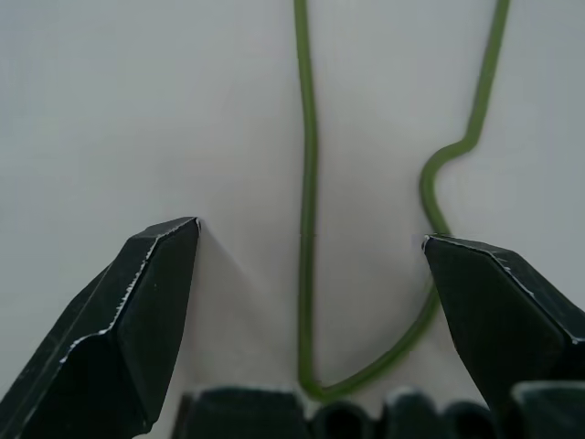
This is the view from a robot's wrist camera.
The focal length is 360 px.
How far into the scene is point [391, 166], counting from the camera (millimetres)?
109 millimetres
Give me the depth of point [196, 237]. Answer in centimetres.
8.9 centimetres
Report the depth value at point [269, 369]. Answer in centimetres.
9.6 centimetres
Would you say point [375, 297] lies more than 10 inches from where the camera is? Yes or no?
No
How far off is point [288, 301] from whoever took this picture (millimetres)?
101 millimetres
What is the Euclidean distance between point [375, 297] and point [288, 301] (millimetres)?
25 millimetres
